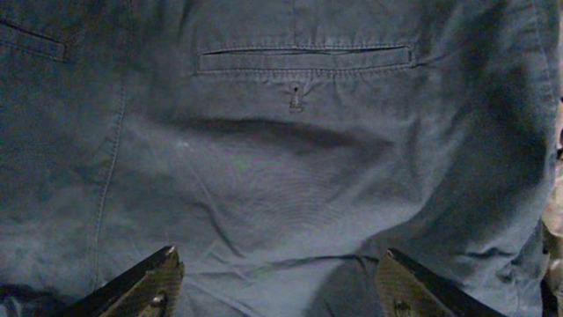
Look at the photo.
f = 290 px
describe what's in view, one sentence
A wrinkled dark grey garment with stitched slit pockets fills most of the view, with two dark gripper fingertips at the bottom edge.
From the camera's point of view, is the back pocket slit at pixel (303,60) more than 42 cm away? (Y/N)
N
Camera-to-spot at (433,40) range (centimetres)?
Roughly 19.3 cm
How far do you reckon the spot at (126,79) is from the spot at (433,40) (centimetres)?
Roughly 22.8 cm
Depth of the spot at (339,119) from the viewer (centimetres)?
Roughly 20.7 cm
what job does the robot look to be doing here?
It seems to be handling or about to grasp a piece of clothing, though the exact step isn't clear.
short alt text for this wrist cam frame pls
Gripper over dark grey garment
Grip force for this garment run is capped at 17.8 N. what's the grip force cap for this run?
17.8 N
